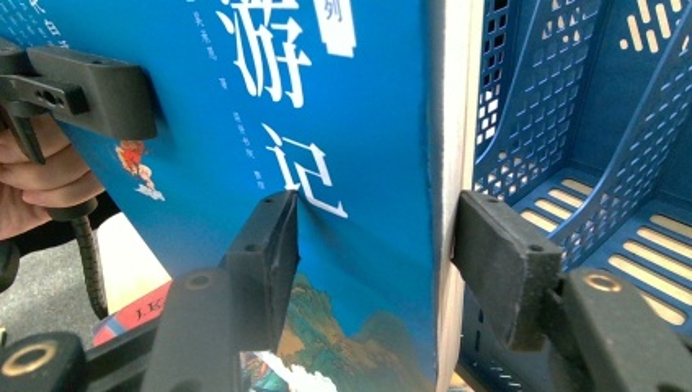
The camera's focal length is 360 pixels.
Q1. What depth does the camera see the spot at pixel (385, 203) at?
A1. It's about 8.7 cm away.

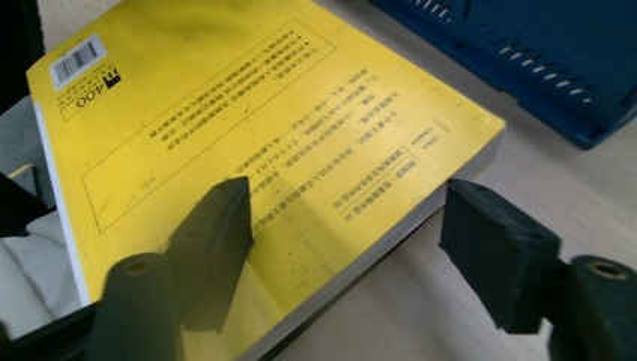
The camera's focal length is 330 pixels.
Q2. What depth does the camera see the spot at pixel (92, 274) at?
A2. It's about 9.8 cm away.

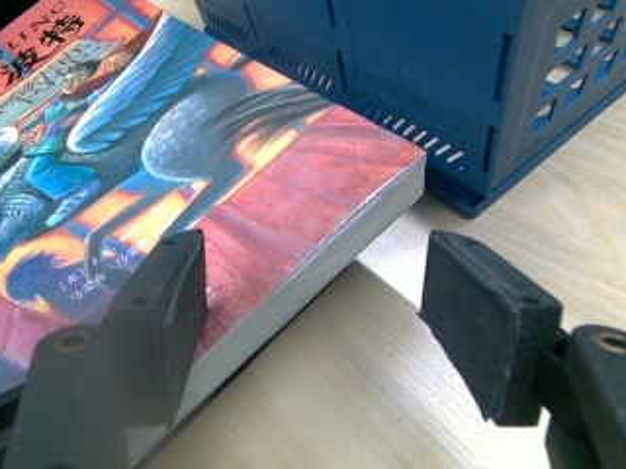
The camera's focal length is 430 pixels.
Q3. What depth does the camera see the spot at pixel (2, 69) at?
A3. It's about 20.8 cm away.

